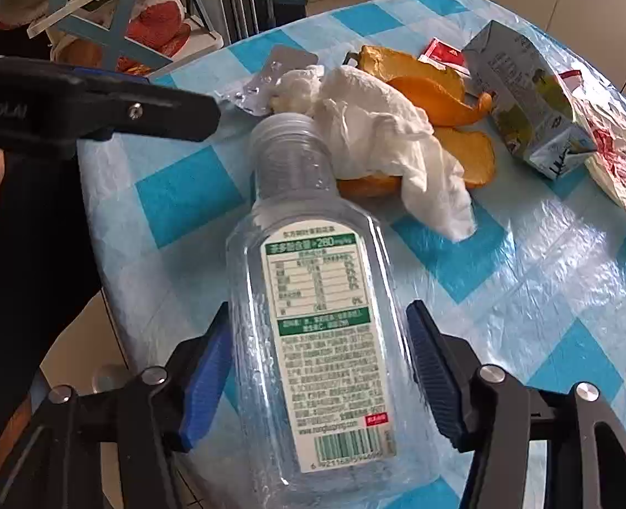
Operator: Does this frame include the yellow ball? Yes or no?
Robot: No.
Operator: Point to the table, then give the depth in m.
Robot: column 572, row 275, 0.157 m
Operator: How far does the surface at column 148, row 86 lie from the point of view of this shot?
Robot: 0.093 m.
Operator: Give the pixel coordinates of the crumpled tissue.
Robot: column 379, row 131
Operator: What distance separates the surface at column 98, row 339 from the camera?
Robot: 0.753 m.
